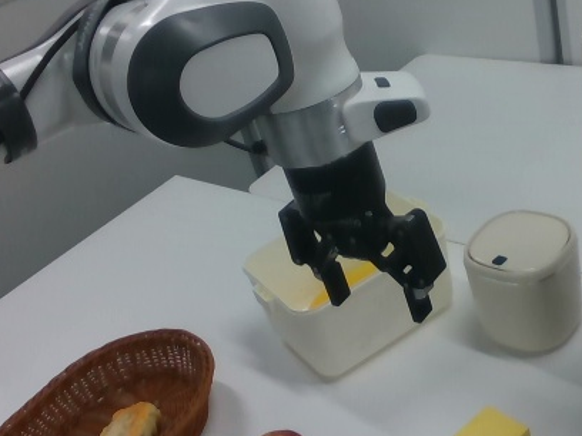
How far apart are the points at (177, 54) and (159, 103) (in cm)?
3.3
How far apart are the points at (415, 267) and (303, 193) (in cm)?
10.7
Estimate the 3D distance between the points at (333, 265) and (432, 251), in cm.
11.8
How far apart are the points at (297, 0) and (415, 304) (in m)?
0.271
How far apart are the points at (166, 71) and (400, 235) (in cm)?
22.6
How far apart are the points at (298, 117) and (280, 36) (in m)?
0.066
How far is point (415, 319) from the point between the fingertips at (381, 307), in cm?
4.7
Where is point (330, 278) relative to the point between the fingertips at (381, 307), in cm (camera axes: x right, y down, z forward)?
-4.6, -2.5, 0.7
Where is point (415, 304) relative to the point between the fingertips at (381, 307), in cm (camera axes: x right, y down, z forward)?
2.9, -0.7, -4.4
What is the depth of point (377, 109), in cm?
64.0
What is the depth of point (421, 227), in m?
0.682
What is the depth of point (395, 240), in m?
0.720
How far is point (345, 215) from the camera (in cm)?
67.3
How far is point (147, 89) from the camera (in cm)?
53.8
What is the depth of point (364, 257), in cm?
71.8
